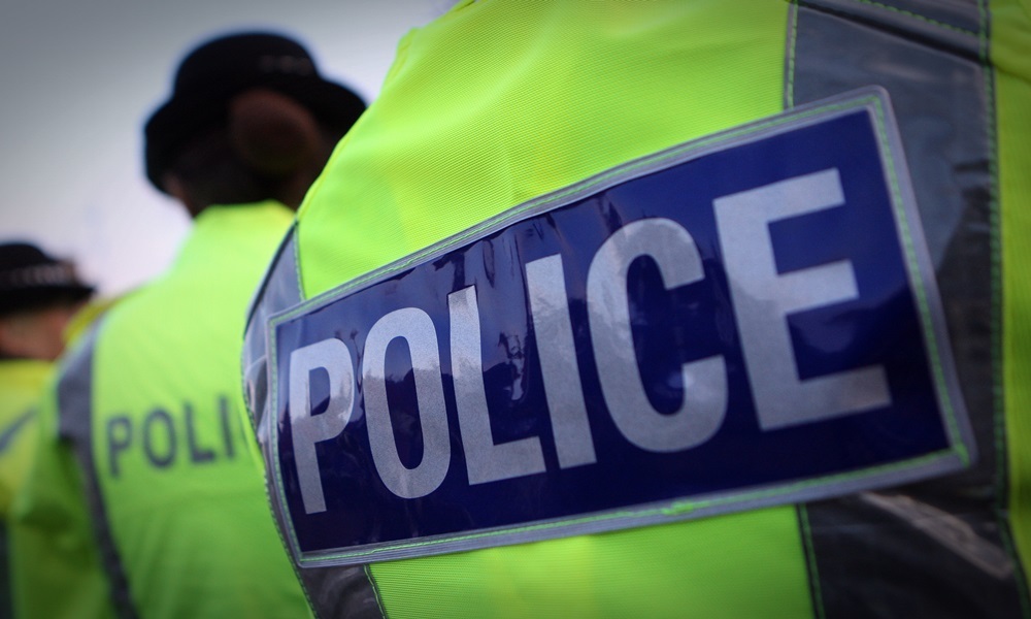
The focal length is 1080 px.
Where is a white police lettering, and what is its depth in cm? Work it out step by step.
Location: (610, 355)
Edge pixels: (293, 433), (854, 285)
Apparent size = √((854 − 293)² + (433 − 285)²) = 580 px
Actual size ≈ 25.7 cm
Depth = focal length × actual size / apparent size = 1080 × 25.7 / 580 = 47.9 cm
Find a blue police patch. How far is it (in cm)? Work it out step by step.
Location: (626, 352)
Edge pixels: (270, 455), (930, 264)
Apparent size = √((930 − 270)² + (455 − 264)²) = 687 px
Actual size ≈ 30.3 cm
Depth = focal length × actual size / apparent size = 1080 × 30.3 / 687 = 47.6 cm
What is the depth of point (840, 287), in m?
0.442
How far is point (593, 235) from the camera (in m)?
0.491
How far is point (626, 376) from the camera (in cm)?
47.8
